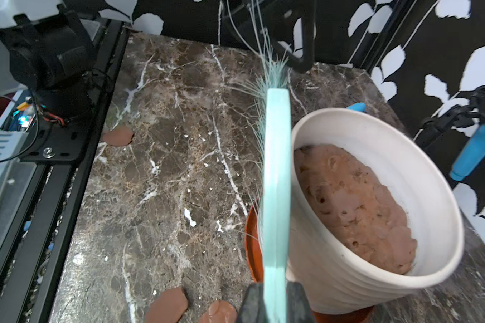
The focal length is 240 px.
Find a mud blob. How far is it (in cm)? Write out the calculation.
Pixel: (166, 310)
Edges: (155, 300), (177, 320)
Size in the image = √((177 - 155)² + (320 - 300)²) = 30 px
Physical size ≈ 3.4 cm
Distance = focal length · physical size / size in the image = 240 · 3.4 / 30 = 27.2 cm
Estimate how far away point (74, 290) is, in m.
0.267
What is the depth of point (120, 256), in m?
0.298
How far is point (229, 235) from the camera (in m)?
0.352
